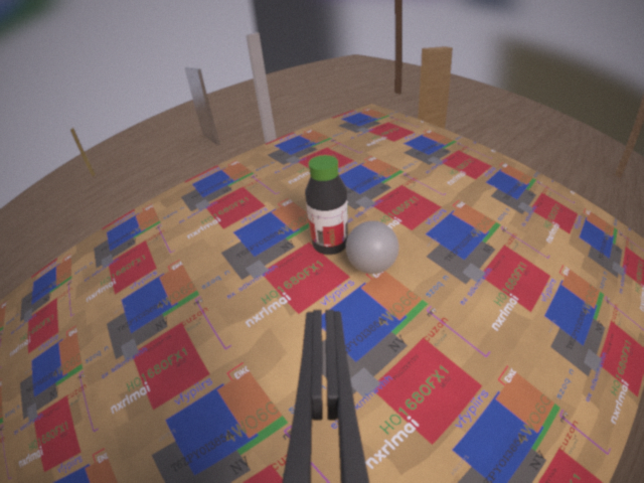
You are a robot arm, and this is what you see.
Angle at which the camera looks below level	44 degrees
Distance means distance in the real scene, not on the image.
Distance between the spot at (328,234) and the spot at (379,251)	6.7 cm
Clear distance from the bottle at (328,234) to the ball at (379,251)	1.1 cm
